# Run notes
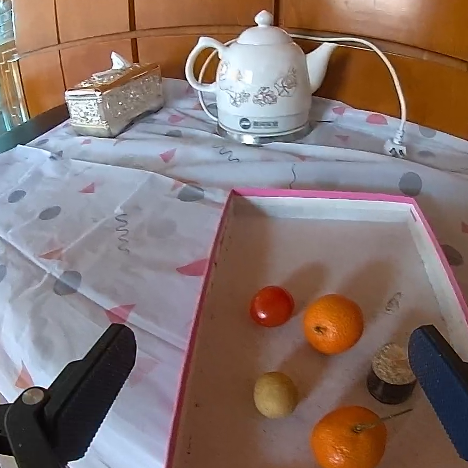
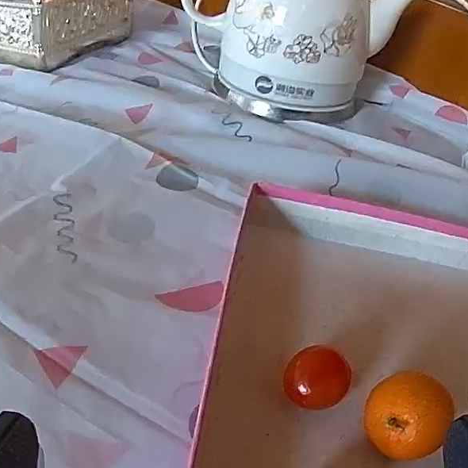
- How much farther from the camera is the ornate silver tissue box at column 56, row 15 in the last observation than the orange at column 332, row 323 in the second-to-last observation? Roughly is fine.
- 10 inches
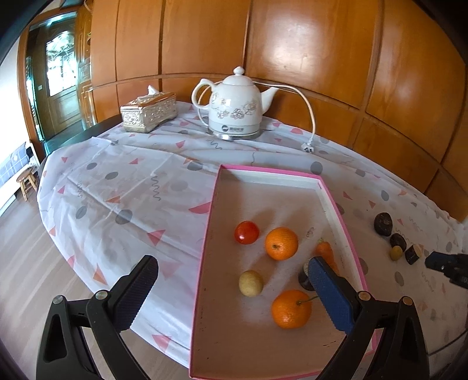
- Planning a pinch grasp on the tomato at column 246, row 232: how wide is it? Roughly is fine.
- 1 inch
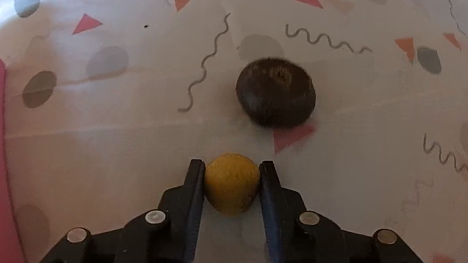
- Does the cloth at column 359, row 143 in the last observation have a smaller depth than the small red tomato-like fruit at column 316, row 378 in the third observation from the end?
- yes
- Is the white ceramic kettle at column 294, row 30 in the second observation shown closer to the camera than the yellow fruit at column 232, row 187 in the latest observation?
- no
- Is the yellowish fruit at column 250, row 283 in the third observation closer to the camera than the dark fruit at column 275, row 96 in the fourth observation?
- no
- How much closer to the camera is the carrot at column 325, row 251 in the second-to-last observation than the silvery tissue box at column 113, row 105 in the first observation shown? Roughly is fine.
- 12 inches
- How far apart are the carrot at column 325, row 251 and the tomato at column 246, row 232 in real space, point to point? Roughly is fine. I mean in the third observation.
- 4 inches
